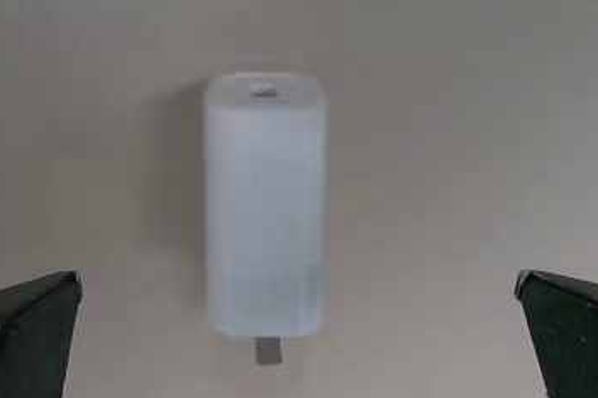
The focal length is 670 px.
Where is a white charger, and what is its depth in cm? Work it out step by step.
Position in the image: (268, 209)
Endpoints: (205, 218), (324, 218)
Apparent size = 324 - 205 = 119 px
Real size ≈ 2.3 cm
Depth = focal length * real size / apparent size = 670 * 2.3 / 119 = 12.9 cm
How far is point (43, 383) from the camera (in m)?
0.085
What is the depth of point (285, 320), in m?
0.134
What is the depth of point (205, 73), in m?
0.148
